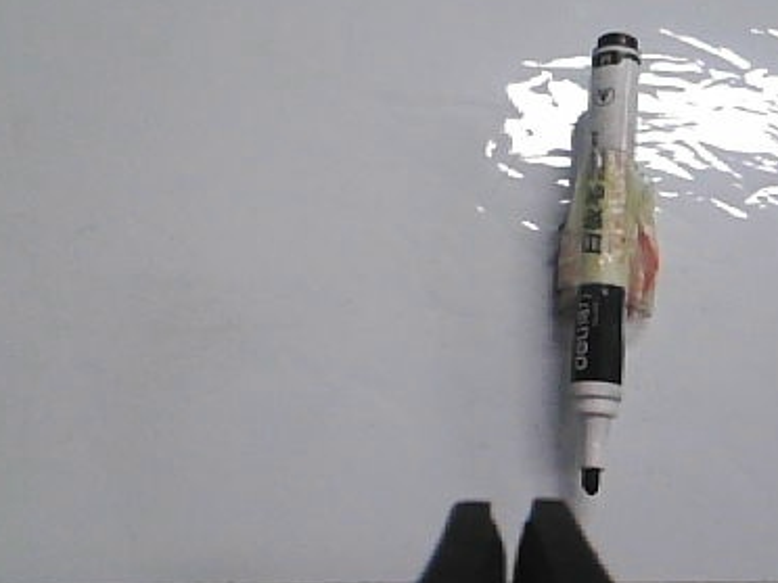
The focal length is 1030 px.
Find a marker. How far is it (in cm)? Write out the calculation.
Location: (599, 214)
Edges: (590, 494), (606, 34)
Apparent span = sqrt((606 - 590)^2 + (494 - 34)^2) = 460 px
Actual span ≈ 13.6 cm
Depth = focal length * actual span / apparent span = 1030 * 13.6 / 460 = 30.5 cm
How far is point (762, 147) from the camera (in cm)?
33.5
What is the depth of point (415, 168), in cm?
32.3
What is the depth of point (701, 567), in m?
0.289
